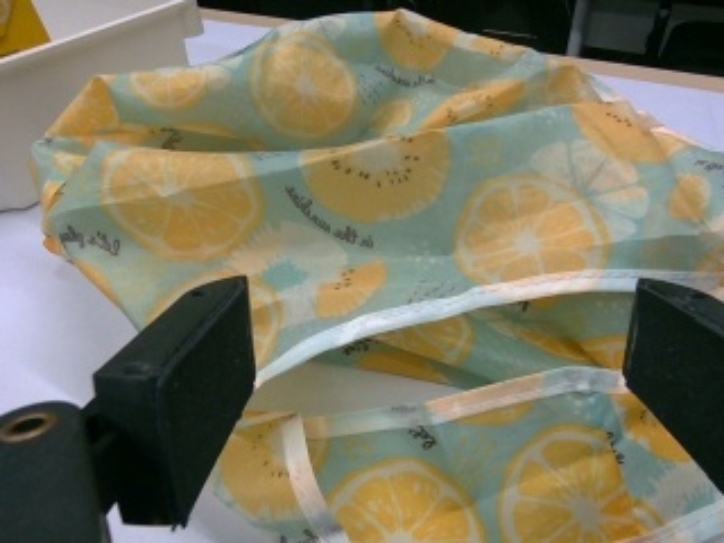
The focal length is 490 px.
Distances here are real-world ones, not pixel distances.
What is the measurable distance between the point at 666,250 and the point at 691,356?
0.084 metres

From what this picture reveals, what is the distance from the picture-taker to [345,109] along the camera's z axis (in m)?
0.245

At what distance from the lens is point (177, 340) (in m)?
0.075

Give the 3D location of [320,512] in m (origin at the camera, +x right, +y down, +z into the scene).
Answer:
(-0.012, 0.067, 0.138)

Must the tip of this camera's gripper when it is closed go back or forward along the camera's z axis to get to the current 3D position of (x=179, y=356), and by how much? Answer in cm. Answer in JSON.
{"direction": "back", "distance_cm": 4.1}

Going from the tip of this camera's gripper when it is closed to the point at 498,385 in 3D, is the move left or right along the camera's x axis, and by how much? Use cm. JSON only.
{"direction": "right", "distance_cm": 2.7}

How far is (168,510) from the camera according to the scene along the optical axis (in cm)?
6.9

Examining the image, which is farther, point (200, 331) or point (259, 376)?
point (259, 376)

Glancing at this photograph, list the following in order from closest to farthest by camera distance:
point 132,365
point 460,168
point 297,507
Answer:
point 132,365
point 297,507
point 460,168

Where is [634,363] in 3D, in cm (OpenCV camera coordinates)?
(5.4, 1.8, 9.4)

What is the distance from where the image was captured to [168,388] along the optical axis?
6.7cm

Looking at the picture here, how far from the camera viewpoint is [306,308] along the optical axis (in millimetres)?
156

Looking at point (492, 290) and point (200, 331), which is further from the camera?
point (492, 290)

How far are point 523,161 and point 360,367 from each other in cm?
9.9

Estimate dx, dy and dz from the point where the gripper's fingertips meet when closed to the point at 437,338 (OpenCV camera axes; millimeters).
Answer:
(9, 16, 49)

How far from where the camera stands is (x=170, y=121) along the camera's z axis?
0.738ft

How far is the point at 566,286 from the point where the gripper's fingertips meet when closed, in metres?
0.056

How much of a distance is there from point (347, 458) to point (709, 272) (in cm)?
13.3

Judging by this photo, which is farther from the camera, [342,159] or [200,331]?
[342,159]

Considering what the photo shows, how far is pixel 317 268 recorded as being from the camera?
171mm

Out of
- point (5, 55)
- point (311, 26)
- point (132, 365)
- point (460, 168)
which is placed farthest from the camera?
point (5, 55)

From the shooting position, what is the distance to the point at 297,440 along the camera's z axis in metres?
0.150

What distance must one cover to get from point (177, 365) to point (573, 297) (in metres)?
0.125

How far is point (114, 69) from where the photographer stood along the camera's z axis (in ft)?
1.033

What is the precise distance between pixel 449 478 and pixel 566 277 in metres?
0.073

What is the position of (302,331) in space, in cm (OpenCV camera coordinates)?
(-1.8, 1.8, 15.2)

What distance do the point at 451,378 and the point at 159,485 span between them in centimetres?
12.8
